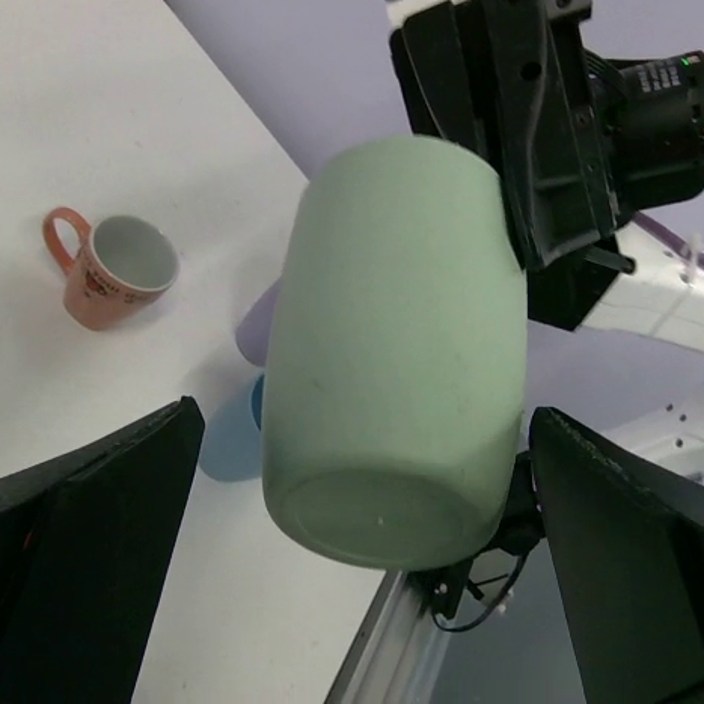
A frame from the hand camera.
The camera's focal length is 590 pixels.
Input: Suppose the frame gets spun around a half turn. Would the blue cup @ (229, 459) then be to the right or left of the pale green cup @ (397, 365)?
Output: right
Input: If paint floods the photo upward from the bottom, does the mug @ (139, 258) stay clear of it longer than the pale green cup @ (397, 365)?
Output: yes
Input: Which way should a wrist camera swing, left or right, to re-center its view from the pale green cup @ (397, 365) to the mug?
Output: left
Input: If a depth map placed the blue cup @ (229, 459) at the distance where the pale green cup @ (397, 365) really is, would the mapped distance for the blue cup @ (229, 459) be too high or too low?
Output: too low
Input: Consider two claims. First: the mug is farther from the lens than the pale green cup @ (397, 365). Second: the pale green cup @ (397, 365) is farther from the lens than the mug. Which one is correct, the second claim or the first claim?
Output: the first claim
Input: Would cropping away the right half of this picture keep the mug in view?
Output: yes
